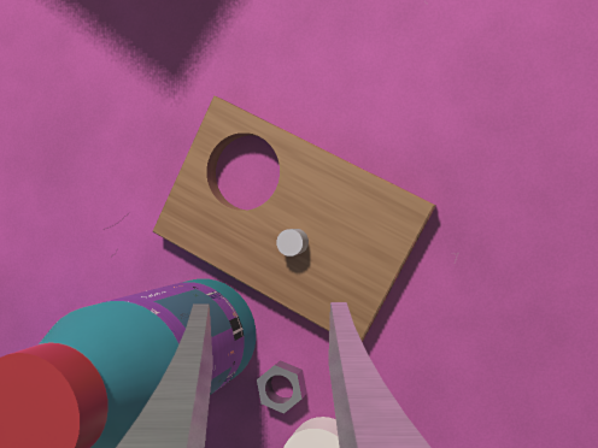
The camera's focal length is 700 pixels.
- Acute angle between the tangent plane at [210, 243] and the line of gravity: 90 degrees
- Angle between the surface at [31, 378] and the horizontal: 0 degrees
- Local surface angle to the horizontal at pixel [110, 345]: 70 degrees
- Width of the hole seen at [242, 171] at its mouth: 1 inch
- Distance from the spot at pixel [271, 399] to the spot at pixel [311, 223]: 3 inches
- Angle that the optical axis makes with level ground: 76 degrees
